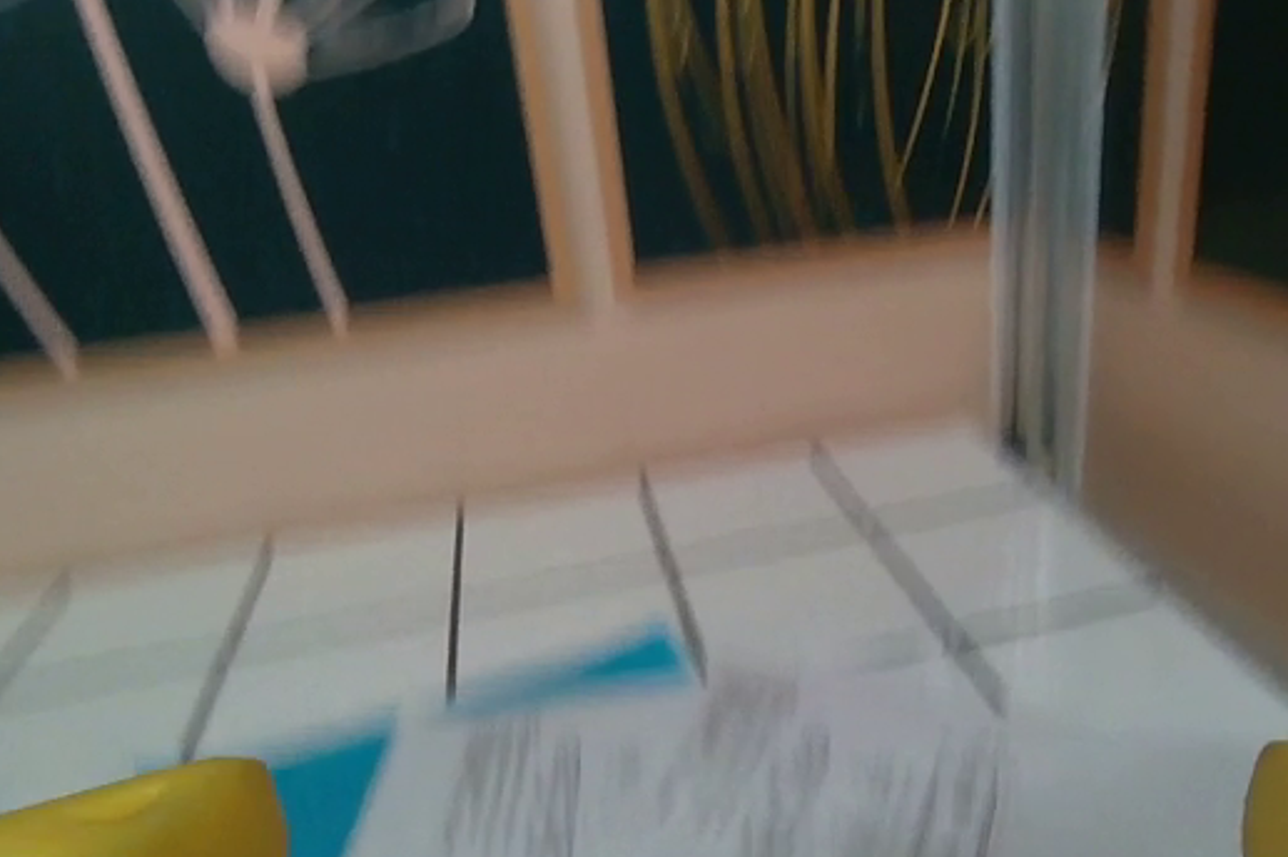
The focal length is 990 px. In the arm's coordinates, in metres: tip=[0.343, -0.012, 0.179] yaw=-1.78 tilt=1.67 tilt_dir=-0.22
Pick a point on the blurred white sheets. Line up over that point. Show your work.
Blurred white sheets: at (810, 855)
Going straight down, the gripper lands: below the image
Error right in the image ≈ 0.003 m
Error up in the image ≈ 0.161 m
Image right, in the arm's axes = (cos(yaw), sin(yaw)) = (cos(-1.78), sin(-1.78)) = (-0.208, -0.978)
Image up, in the arm's axes = (-sin(yaw), cos(yaw)) = (0.978, -0.208)
Move = error right * image right + error up * image up = 0.003 * (-0.208, -0.978) + 0.161 * (0.978, -0.208) = (0.157, -0.036) m
Goal = tip + move = (0.343, -0.012) + (0.157, -0.036) = (0.500, -0.048) m
Distance to move = sqrt(0.157^2 + (-0.036)^2) = 0.161 m
Lined up before the move (within 0.02 m)? 0.161 >= 0.02, so no
